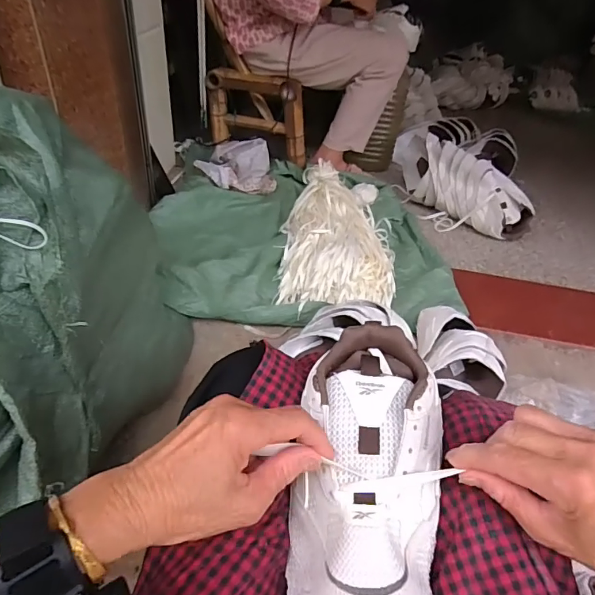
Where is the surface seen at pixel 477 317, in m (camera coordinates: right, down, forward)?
(0.402, 0.044, 1.009)

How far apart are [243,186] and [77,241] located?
0.762 m

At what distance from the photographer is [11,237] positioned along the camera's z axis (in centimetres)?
51.8

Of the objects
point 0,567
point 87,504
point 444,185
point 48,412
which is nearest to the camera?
point 0,567

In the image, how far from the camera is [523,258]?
1.187 m

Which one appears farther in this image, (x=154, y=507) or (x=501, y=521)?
(x=501, y=521)

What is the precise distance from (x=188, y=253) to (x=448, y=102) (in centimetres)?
158.4

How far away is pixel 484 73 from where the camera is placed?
2092 mm

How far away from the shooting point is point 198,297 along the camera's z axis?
951mm

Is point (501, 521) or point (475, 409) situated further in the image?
point (475, 409)

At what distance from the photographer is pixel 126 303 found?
2.368ft

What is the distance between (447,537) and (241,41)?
126.2 centimetres

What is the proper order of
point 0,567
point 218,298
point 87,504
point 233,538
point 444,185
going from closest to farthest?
point 0,567, point 87,504, point 233,538, point 218,298, point 444,185

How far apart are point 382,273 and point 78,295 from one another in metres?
0.659

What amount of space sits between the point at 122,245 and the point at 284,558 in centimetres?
53.4

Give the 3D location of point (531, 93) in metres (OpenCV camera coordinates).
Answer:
(1.097, -0.957, 2.115)

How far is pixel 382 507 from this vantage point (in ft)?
1.024

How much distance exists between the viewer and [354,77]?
1284mm

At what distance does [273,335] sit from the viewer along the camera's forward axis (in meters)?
0.965

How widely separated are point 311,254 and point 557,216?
34.19 inches

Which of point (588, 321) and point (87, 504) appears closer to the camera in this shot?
point (87, 504)

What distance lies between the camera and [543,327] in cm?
100.6

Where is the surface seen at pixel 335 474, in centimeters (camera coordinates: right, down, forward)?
(2.7, 12.6, 32.2)
